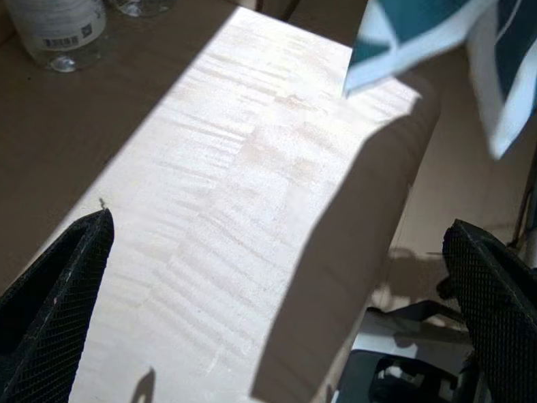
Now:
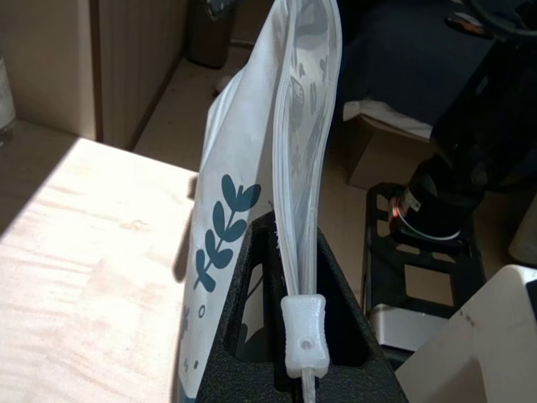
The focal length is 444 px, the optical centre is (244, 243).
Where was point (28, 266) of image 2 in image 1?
[186, 129]
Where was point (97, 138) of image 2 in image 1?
[257, 6]
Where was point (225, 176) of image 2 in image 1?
moved
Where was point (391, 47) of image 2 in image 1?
out of view
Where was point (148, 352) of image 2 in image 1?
[294, 225]
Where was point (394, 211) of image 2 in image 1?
out of view
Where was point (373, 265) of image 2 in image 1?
out of view
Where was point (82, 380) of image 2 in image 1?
[231, 240]
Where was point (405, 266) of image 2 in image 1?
out of view
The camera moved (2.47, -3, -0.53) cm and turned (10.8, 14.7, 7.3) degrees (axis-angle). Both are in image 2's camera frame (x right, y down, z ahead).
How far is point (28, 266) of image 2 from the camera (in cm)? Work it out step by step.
Same point in image 1: (186, 129)
Lens distortion: small
Without the rotation = (186, 129) rotated by (-10.8, -14.7, -7.3) degrees = (57, 226)
Parallax in y = 226 − 266 = -40 px
Pixels from centre = 226 − 243 = -17 px
Depth = (focal length × move down − pixels from centre × move ahead) ÷ parallax = (444 × (-3) − (-17) × (-0.53)) ÷ (-40) = (-1332 − 9.01) ÷ (-40) = -1341.01 ÷ (-40) = 33.5 cm
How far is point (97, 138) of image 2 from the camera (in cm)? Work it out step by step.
Same point in image 1: (257, 6)
Lens distortion: small
Without the rotation = (257, 6) rotated by (-10.8, -14.7, -7.3) degrees = (121, 106)
Parallax in y = 106 − 138 = -32 px
Pixels from centre = 106 − 243 = -137 px
Depth = (focal length × move down − pixels from centre × move ahead) ÷ parallax = (444 × (-3) − (-137) × (-0.53)) ÷ (-32) = (-1332 − 72.61) ÷ (-32) = -1404.61 ÷ (-32) = 43.9 cm
